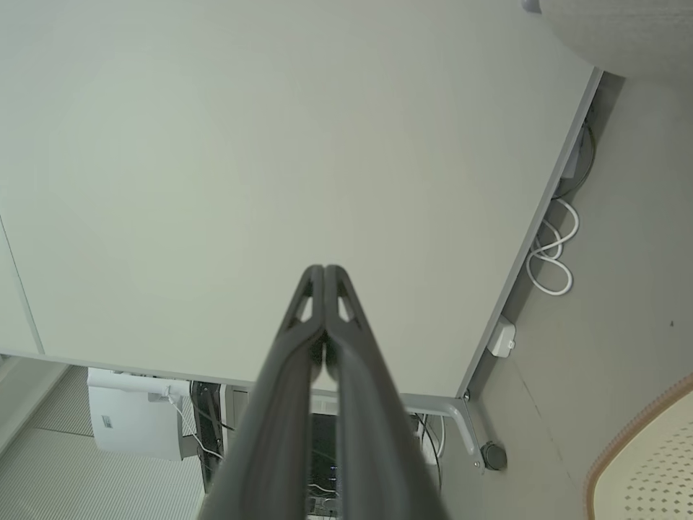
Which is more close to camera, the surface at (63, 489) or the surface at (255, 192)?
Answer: The surface at (255, 192).
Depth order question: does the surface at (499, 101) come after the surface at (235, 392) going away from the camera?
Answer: No.
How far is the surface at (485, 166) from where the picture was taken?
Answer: Roughly 69.7 centimetres.
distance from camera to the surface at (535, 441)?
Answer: Roughly 78.2 centimetres.
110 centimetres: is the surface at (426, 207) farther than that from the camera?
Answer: No.
